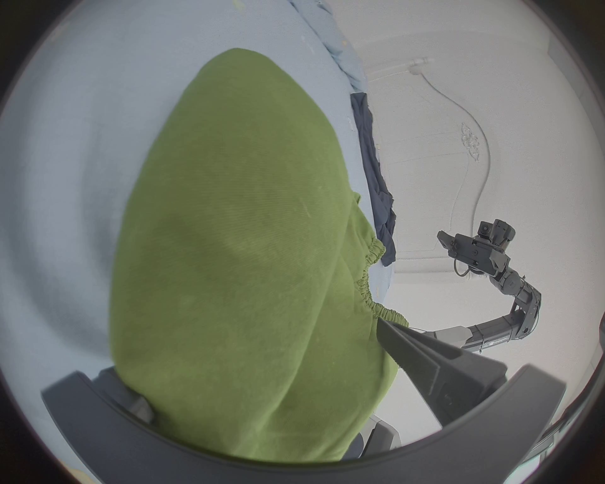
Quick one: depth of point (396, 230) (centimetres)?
The camera is 81.8 cm from point (396, 230).
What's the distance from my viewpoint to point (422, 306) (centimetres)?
Around 73.6 cm.
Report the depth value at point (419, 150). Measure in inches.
I'd say 27.6 in.
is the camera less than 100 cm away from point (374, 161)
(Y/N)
Y
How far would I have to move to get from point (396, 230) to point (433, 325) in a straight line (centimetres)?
Best guess: 58.6 cm.
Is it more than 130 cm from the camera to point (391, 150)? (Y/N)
N
